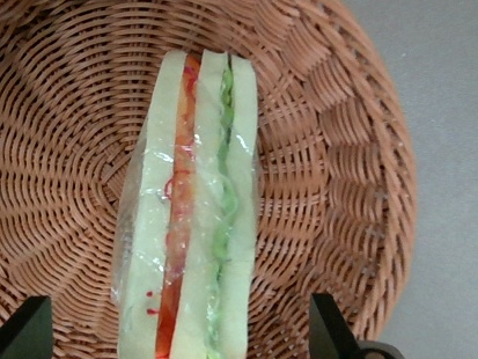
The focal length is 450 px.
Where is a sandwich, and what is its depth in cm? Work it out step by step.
Pixel: (188, 256)
Endpoints: (129, 220), (255, 226)
Size in the image = √((255 - 129)² + (226 - 220)²) = 126 px
Real size ≈ 5.3 cm
Distance = focal length · real size / size in the image = 450 · 5.3 / 126 = 18.9 cm
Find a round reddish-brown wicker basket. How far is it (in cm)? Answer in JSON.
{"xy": [21, 39], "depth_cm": 25.6}
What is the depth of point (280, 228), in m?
0.261
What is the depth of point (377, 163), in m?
0.217
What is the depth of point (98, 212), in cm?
27.2
